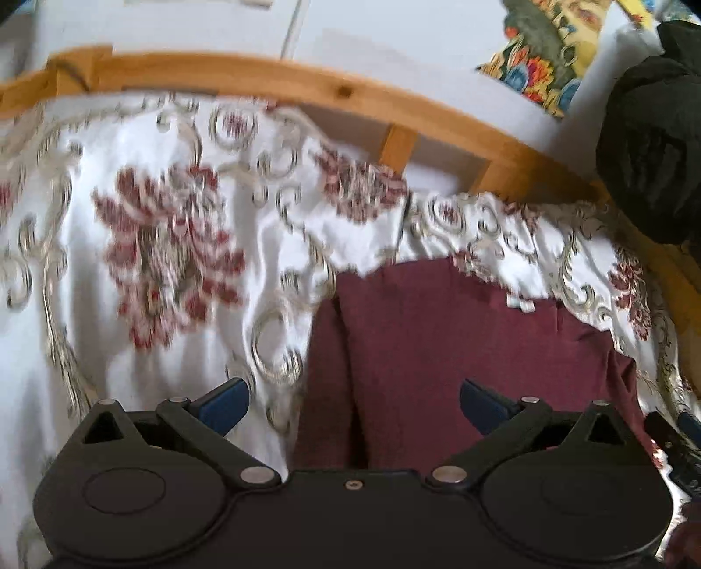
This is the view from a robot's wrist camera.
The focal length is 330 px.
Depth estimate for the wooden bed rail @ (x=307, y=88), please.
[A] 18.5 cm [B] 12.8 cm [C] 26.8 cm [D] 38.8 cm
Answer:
D
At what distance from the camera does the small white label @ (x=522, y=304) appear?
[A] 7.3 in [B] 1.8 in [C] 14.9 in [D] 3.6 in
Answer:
C
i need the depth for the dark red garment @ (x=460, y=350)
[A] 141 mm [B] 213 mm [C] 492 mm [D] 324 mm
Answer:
D
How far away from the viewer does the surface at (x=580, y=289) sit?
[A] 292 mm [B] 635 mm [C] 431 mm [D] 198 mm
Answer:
C
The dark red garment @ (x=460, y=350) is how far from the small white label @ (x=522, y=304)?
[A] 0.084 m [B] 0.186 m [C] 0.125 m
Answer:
C
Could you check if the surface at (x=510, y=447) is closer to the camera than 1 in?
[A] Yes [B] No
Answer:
B
